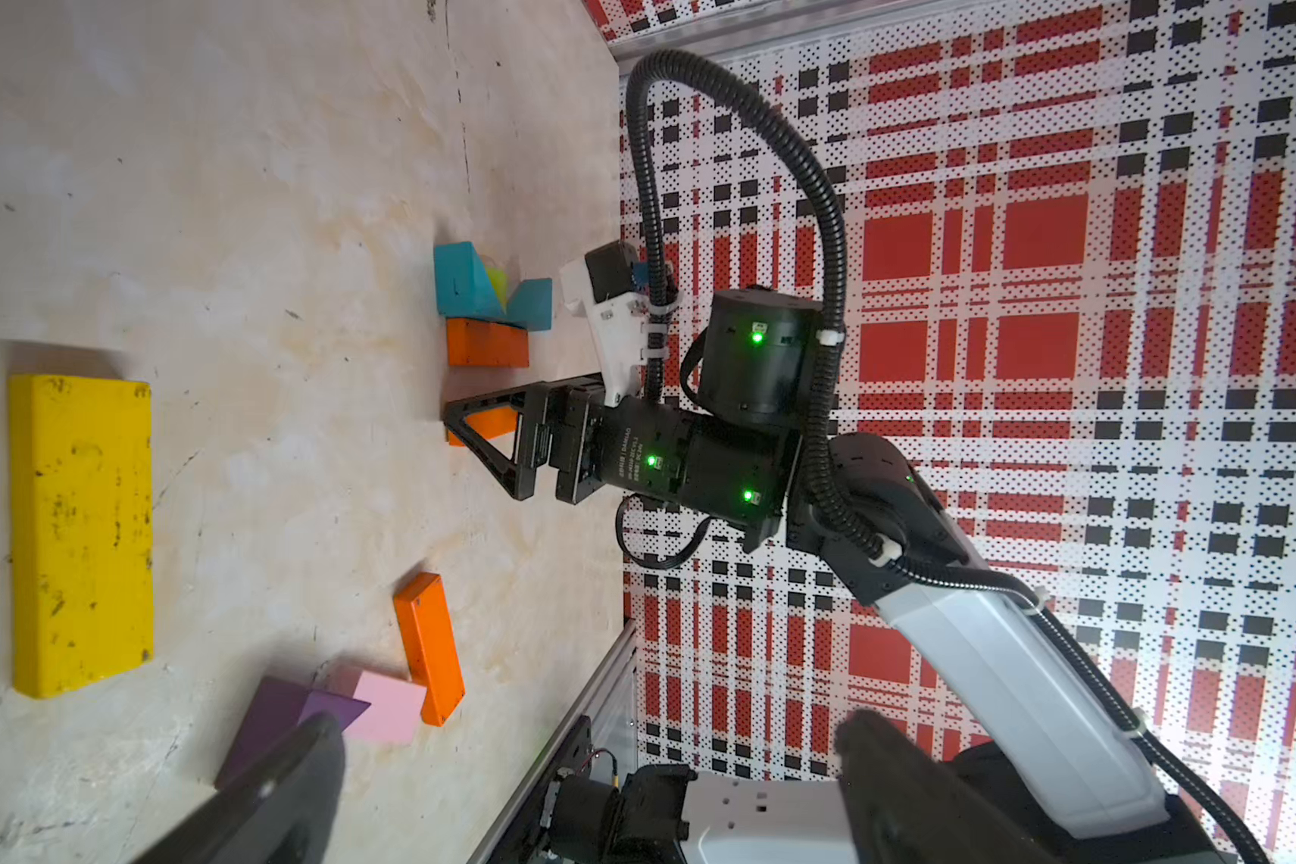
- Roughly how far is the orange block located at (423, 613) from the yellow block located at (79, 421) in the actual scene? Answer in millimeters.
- 186 millimeters or so.
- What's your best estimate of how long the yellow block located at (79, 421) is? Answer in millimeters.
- 88 millimeters end to end.
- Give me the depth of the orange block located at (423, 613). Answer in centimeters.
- That's 30.0 centimeters.
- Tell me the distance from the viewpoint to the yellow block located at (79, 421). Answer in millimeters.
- The yellow block located at (79, 421) sits about 153 millimeters away.
